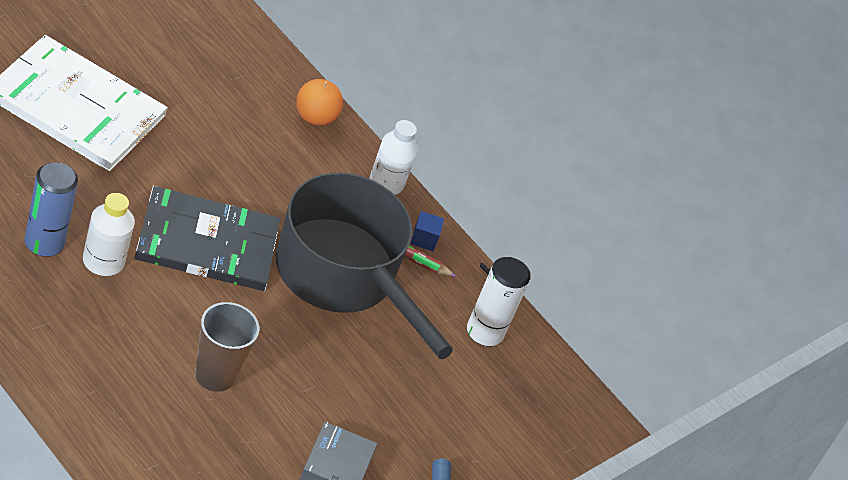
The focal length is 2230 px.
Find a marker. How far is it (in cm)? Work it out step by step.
Location: (427, 262)
Edge pixels: (406, 251), (455, 276)
Size in the image = √((455 − 406)² + (276 − 251)²) = 55 px
Physical size ≈ 7.6 cm
Distance from the camera = focal length × physical size ÷ size in the image = 2230 × 7.6 ÷ 55 = 308.1 cm
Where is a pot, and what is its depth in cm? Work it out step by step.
Location: (349, 249)
Edge pixels: (356, 311), (401, 202)
Size in the image = √((401 − 356)² + (311 − 202)²) = 118 px
Physical size ≈ 16.3 cm
Distance from the camera = focal length × physical size ÷ size in the image = 2230 × 16.3 ÷ 118 = 308.0 cm
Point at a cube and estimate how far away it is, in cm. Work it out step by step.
Location: (427, 231)
Edge pixels: (421, 247), (432, 215)
Size in the image = √((432 − 421)² + (247 − 215)²) = 34 px
Physical size ≈ 4.7 cm
Distance from the camera = focal length × physical size ÷ size in the image = 2230 × 4.7 ÷ 34 = 308.3 cm
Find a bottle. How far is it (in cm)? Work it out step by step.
Location: (109, 236)
Edge pixels: (88, 229), (130, 238)
Size in the image = √((130 − 88)² + (238 − 229)²) = 43 px
Physical size ≈ 5.5 cm
Distance from the camera = focal length × physical size ÷ size in the image = 2230 × 5.5 ÷ 43 = 285.2 cm
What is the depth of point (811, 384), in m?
2.475
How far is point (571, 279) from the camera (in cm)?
435.1
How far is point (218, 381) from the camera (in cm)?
283.4
